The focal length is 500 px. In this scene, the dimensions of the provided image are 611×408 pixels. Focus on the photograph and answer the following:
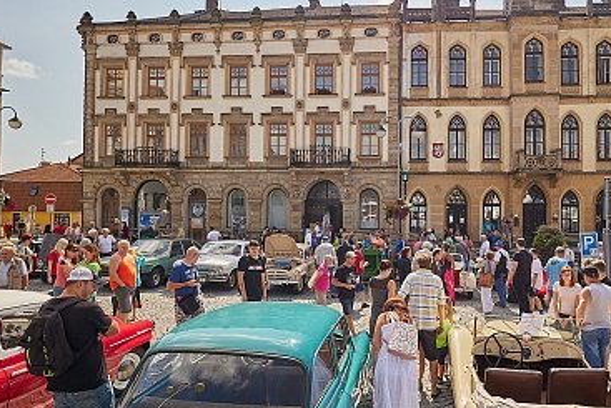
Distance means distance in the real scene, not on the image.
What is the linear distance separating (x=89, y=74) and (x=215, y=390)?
108 feet

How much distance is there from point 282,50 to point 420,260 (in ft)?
85.3

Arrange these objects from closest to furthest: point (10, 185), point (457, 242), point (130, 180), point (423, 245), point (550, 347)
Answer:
point (550, 347) → point (423, 245) → point (457, 242) → point (130, 180) → point (10, 185)

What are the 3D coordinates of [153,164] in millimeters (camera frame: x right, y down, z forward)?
(-8920, -2478, 31244)

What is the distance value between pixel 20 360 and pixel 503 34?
28.8 meters

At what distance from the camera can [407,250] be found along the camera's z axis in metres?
12.6

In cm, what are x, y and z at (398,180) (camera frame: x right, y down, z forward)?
(549, -138, 2855)

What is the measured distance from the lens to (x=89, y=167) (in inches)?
1277

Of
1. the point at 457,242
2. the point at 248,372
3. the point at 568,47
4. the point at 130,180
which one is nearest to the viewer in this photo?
the point at 248,372

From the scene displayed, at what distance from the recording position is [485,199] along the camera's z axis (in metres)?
28.1

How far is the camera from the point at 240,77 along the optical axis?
31.0m

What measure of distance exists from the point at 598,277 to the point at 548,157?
22.3m

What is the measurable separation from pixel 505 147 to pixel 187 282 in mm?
23927

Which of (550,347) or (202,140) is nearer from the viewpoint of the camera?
(550,347)

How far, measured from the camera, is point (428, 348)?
6.64 metres

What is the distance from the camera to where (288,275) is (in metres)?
15.0

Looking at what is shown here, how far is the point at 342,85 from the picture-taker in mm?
29382

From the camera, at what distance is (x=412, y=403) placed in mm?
4842

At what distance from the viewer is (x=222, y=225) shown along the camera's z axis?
31.0m

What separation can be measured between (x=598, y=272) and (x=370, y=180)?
22514 mm

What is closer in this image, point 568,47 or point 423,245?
point 423,245

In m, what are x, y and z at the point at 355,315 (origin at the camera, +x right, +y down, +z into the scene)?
(1.23, 2.63, 11.97)

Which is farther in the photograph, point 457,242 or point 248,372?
point 457,242
